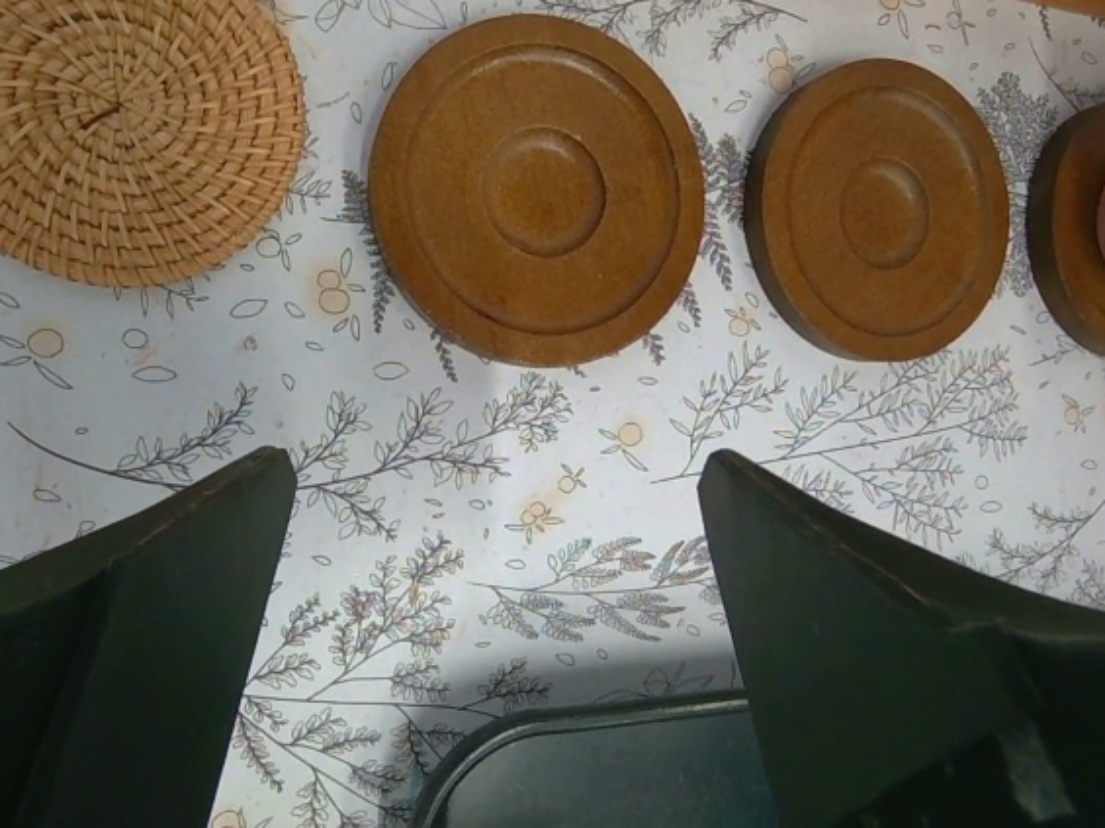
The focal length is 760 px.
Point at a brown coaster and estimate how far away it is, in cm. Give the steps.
Location: (536, 181)
Edge pixels: (536, 16), (536, 363)
Size in the image = 363 - 16 = 347 px
Physical size ≈ 10.7 cm
Distance from the camera = focal length × physical size / size in the image = 760 × 10.7 / 347 = 23.4 cm
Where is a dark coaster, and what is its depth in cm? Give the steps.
Location: (1088, 300)
Edge pixels: (1080, 114), (1080, 343)
Size in the image = 343 - 114 = 229 px
Physical size ≈ 9.2 cm
Distance from the camera = focal length × physical size / size in the image = 760 × 9.2 / 229 = 30.5 cm
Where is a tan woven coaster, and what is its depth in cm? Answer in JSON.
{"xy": [102, 104], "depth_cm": 20.3}
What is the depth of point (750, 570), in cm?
12.2
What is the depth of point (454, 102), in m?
0.228
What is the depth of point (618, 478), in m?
0.255
